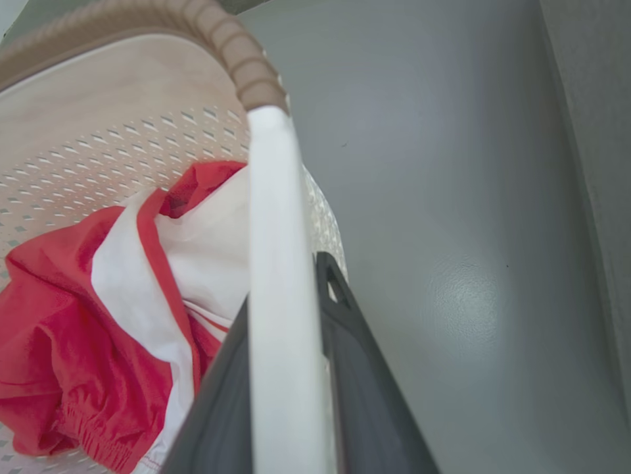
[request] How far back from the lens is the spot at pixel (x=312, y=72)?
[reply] 25.7 centimetres.
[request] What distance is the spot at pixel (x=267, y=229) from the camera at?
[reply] 6.8 centimetres.
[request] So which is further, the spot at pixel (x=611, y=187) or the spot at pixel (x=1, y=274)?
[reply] The spot at pixel (x=1, y=274).
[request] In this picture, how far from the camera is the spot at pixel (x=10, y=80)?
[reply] 11.7 centimetres.
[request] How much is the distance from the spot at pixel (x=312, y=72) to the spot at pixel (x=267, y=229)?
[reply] 22.9 centimetres.
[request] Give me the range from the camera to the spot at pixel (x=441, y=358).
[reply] 19.2 centimetres.
